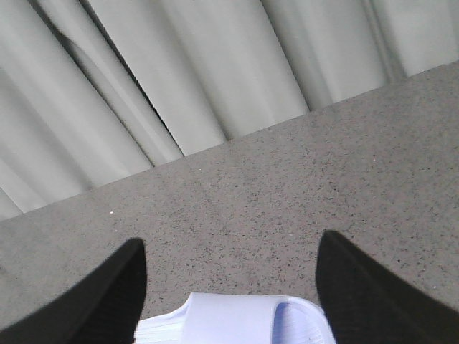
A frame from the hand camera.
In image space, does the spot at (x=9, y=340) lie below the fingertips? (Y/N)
Y
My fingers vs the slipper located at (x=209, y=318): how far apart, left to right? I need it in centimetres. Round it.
left by 2cm
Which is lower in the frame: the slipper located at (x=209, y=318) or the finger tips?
the slipper located at (x=209, y=318)
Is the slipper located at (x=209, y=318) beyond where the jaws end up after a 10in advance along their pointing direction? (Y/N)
N
